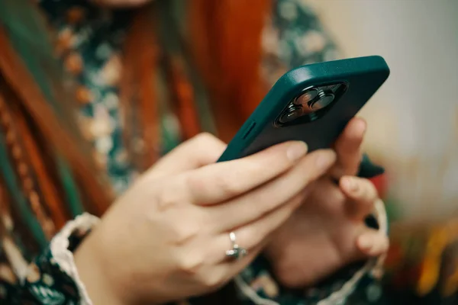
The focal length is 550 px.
Work out how far the smartphone is from the camera's viewpoint. In inches, please. Return JSON.
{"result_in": 12.8}

Depth estimate for pixel (x=326, y=222), please. In inches, please. Return JSON.
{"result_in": 17.5}

Is the gap between the camera and pixel (x=346, y=124) smaller than 30 in? Return JSON.
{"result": true}

Straight-line distance, pixel (x=346, y=124) to the smartphone seen at (x=310, y=106)? In inches, please. Return JSON.
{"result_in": 2.2}

Not the pixel distance, the real one: how far is pixel (x=326, y=222) from pixel (x=54, y=210)? In inches, please. Return JSON.
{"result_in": 9.0}

Need depth of pixel (x=54, y=210) from the camera. In inches, please. Return JSON.
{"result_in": 18.5}

Tell me the distance from the viewpoint to pixel (x=5, y=248). In inches, please. Return JSON.
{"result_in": 18.4}

